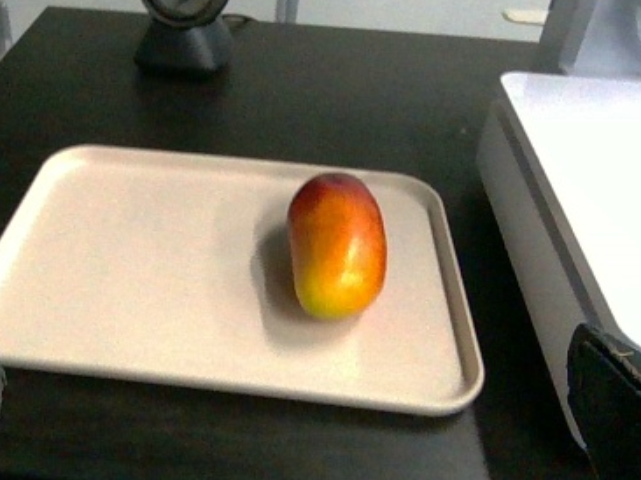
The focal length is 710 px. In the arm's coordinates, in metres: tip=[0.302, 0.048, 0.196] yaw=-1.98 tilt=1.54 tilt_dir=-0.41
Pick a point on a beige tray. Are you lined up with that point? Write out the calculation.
Beige tray: at (140, 263)
Spot straight below the gripper: below the image
Offset right in the image ~ -0.047 m
Offset up in the image ~ 0.297 m
Image right, in the arm's axes = (cos(yaw), sin(yaw)) = (cos(-1.98), sin(-1.98)) = (-0.398, -0.917)
Image up, in the arm's axes = (-sin(yaw), cos(yaw)) = (0.917, -0.398)
Move = offset right * image right + offset up * image up = -0.047 * (-0.398, -0.917) + 0.297 * (0.917, -0.398) = (0.291, -0.075) m
New position = tip + move = (0.302, 0.048) + (0.291, -0.075) = (0.593, -0.027) m
Distance to move = sqrt(0.291**2 + (-0.075)**2) = 0.301 m
Lined up (within 0.02 m)? 0.301 >= 0.02, so no
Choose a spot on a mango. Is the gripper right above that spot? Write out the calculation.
Mango: at (335, 226)
Spot straight below the gripper: below the image
Offset right in the image ~ 0.070 m
Offset up in the image ~ 0.270 m
Image right, in the arm's axes = (cos(yaw), sin(yaw)) = (cos(-1.98), sin(-1.98)) = (-0.398, -0.917)
Image up, in the arm's axes = (-sin(yaw), cos(yaw)) = (0.917, -0.398)
Move = offset right * image right + offset up * image up = 0.070 * (-0.398, -0.917) + 0.270 * (0.917, -0.398) = (0.220, -0.172) m
New position = tip + move = (0.302, 0.048) + (0.220, -0.172) = (0.522, -0.124) m
Distance to move = sqrt(0.220**2 + (-0.172)**2) = 0.279 m
Lined up (within 0.02 m)? 0.279 >= 0.02, so no
